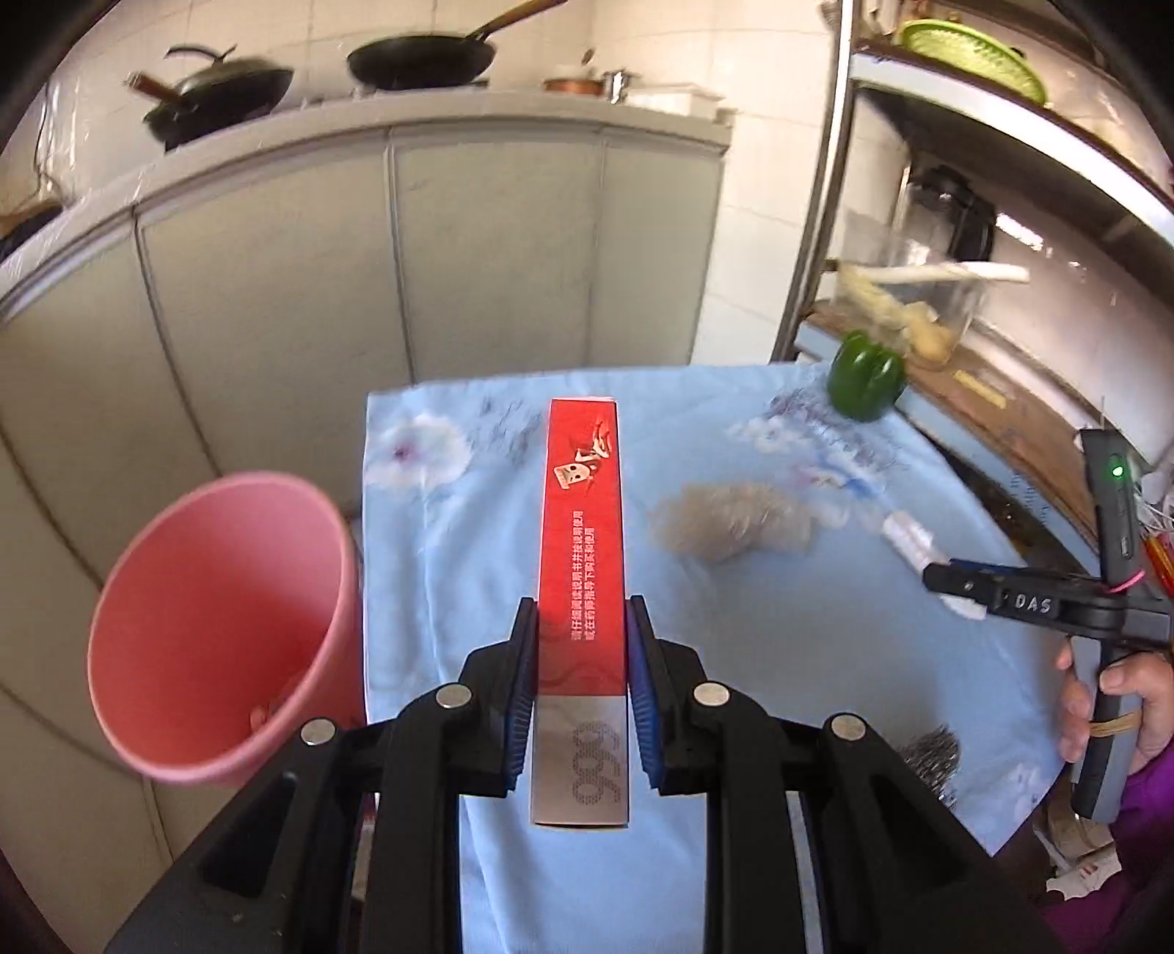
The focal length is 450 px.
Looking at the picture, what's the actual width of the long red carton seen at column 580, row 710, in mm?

22 millimetres

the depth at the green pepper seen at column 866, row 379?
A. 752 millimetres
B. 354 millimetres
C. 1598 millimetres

B.

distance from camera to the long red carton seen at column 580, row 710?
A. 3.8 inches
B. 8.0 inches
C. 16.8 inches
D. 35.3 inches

A.

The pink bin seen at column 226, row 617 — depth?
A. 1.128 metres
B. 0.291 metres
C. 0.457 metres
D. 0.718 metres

B.

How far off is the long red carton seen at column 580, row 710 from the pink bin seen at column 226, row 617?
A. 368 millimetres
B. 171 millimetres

A.

